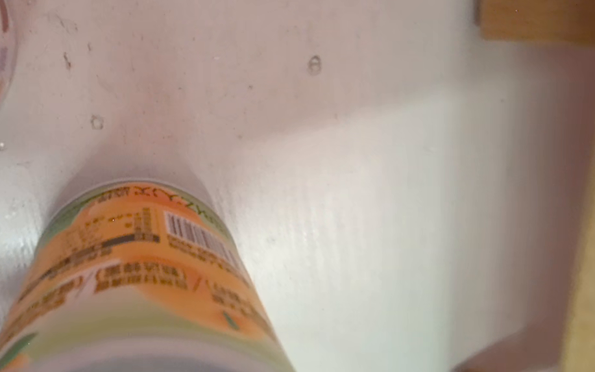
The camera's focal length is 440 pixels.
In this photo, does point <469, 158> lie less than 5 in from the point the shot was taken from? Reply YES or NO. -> NO
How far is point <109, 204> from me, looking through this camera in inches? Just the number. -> 4.7
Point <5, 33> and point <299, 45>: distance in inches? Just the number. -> 3.7
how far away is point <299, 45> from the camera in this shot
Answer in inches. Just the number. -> 6.1
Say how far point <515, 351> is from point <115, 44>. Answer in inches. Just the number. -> 8.5
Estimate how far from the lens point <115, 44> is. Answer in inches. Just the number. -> 5.1
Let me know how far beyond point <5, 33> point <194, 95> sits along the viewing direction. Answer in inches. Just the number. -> 1.5
